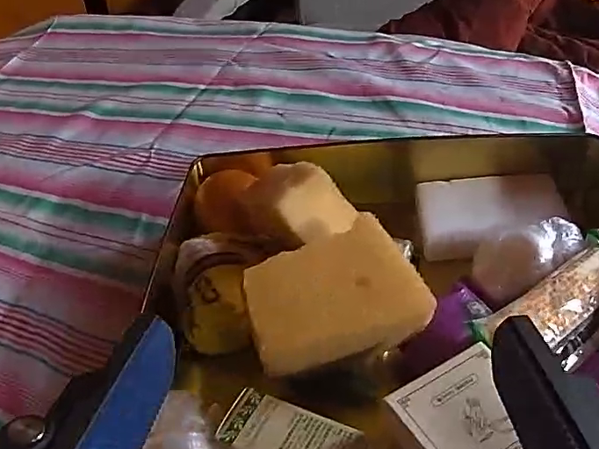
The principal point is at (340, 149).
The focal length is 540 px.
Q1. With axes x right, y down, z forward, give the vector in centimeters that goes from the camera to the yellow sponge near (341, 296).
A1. (0.4, 5.1, 22.3)

